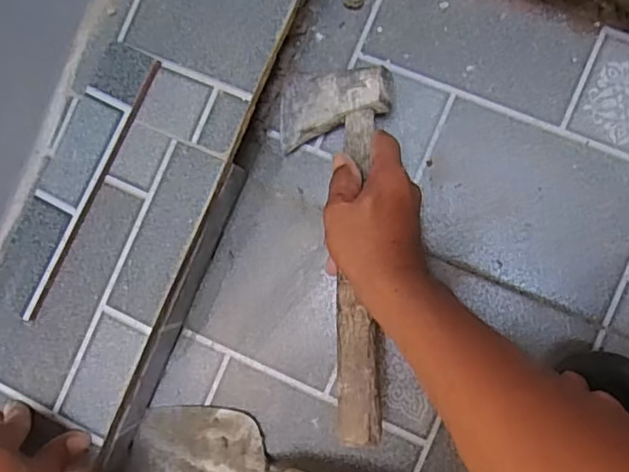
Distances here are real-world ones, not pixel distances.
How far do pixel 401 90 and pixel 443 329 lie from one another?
0.836 feet

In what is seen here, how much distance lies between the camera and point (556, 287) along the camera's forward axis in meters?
0.473

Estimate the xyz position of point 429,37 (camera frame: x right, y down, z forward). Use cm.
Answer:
(10.7, -18.5, 50.3)

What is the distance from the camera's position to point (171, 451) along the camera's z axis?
520mm

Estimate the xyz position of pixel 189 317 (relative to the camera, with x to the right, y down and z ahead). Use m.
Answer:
(-0.118, 0.077, 0.526)

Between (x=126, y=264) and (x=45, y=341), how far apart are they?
99 millimetres

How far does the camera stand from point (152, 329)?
1.531 feet

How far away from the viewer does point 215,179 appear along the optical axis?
0.467 m

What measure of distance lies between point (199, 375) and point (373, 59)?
1.114 ft

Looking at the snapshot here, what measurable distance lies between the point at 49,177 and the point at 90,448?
23.3 centimetres

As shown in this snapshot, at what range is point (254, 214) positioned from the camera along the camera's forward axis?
0.523m

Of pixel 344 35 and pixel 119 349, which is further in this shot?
pixel 344 35

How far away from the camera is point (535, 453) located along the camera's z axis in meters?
0.274

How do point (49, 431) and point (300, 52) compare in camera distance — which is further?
point (300, 52)

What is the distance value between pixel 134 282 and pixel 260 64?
0.213m

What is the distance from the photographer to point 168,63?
0.481 meters

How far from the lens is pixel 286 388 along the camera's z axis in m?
0.507

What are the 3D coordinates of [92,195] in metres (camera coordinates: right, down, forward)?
(-0.191, -0.035, 0.483)

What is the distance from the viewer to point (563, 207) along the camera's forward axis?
18.73 inches

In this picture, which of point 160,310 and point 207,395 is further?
point 207,395

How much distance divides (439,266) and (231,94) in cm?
23.7
